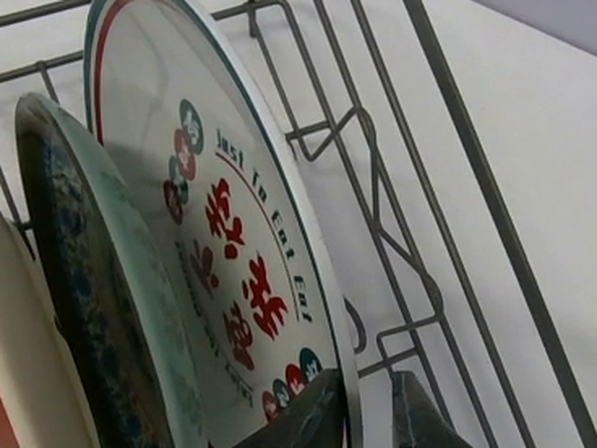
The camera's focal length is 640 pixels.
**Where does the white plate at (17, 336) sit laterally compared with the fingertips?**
0.079 meters left

